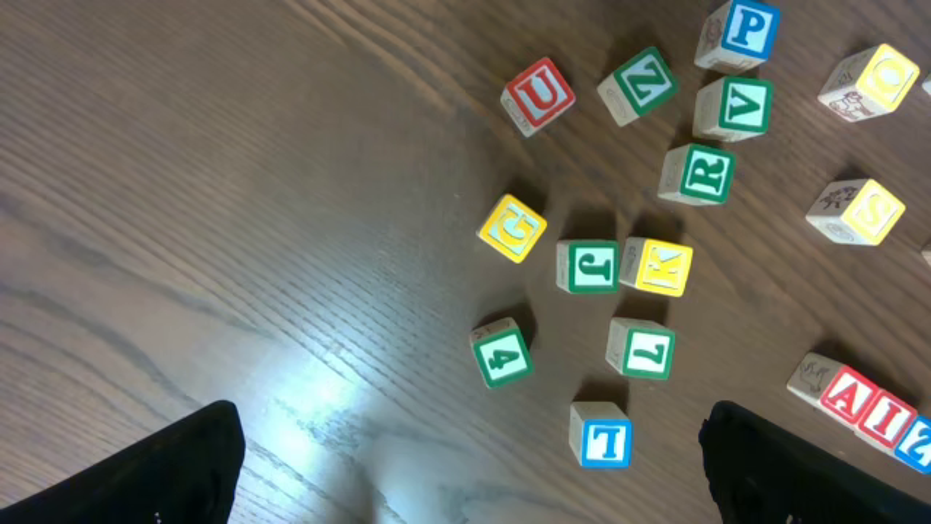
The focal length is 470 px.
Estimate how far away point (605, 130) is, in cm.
29.8
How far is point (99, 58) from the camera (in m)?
0.282
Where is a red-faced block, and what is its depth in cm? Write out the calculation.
Position in the image: (851, 392)
Opposite edges: (835, 417), (862, 377)
Span in pixels = √((862 − 835)² + (417 − 377)²) = 48 px
Real span ≈ 2.9 cm
Distance = focal length × real span ÷ span in pixels = 470 × 2.9 ÷ 48 = 28.4 cm
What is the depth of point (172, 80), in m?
0.285
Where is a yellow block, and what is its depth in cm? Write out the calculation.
Position in the image: (512, 230)
Opposite edges: (490, 213), (534, 244)
Span in pixels = √((534 − 490)² + (244 − 213)²) = 54 px
Real span ≈ 3.1 cm
Distance = focal length × real span ÷ span in pixels = 470 × 3.1 ÷ 54 = 27.0 cm
